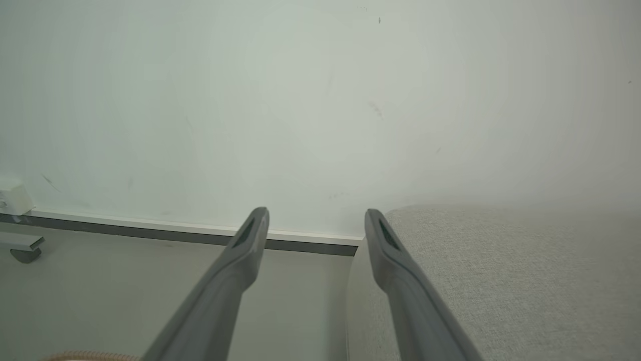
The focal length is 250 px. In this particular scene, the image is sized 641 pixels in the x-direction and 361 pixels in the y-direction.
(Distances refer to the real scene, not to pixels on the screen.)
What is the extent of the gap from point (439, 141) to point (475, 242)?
0.342 m

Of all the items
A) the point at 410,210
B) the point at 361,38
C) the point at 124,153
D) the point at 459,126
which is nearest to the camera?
the point at 410,210

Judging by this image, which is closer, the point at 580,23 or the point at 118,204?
the point at 580,23

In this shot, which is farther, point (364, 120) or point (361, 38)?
point (364, 120)

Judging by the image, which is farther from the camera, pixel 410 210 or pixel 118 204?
pixel 118 204

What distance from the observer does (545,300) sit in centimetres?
21.4

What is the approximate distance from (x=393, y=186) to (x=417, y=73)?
262 millimetres

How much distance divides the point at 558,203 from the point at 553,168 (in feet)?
0.386

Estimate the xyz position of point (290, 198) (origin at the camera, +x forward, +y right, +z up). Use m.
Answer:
(0.666, -0.078, 0.004)

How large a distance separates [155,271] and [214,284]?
2.427 feet

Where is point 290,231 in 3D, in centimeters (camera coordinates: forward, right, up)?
(72.3, -8.4, -9.2)

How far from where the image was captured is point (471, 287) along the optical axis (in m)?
0.241

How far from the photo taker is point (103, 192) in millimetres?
688

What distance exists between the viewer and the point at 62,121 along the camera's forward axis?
586 millimetres

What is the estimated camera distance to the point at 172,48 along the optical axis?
496 mm

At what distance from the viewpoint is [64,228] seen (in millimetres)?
755

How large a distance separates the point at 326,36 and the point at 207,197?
0.494m

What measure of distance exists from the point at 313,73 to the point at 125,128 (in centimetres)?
47.8

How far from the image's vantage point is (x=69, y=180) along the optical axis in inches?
26.53

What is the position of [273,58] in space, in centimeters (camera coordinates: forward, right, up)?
(49.6, -9.3, 29.0)

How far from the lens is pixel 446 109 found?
20.67 inches

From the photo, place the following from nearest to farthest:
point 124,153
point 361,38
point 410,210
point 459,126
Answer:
point 410,210 → point 361,38 → point 459,126 → point 124,153

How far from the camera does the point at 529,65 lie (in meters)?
0.470
